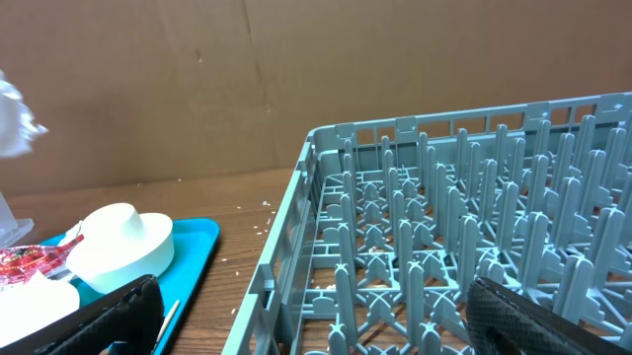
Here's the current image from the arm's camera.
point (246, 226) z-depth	48 centimetres
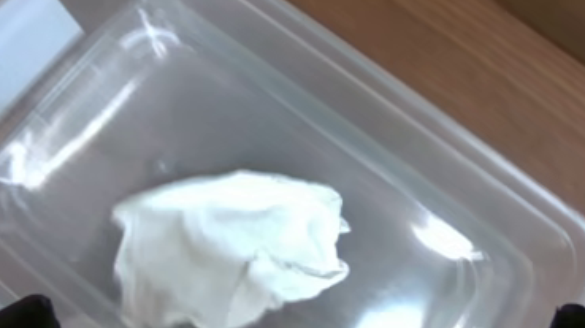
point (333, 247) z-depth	32 centimetres
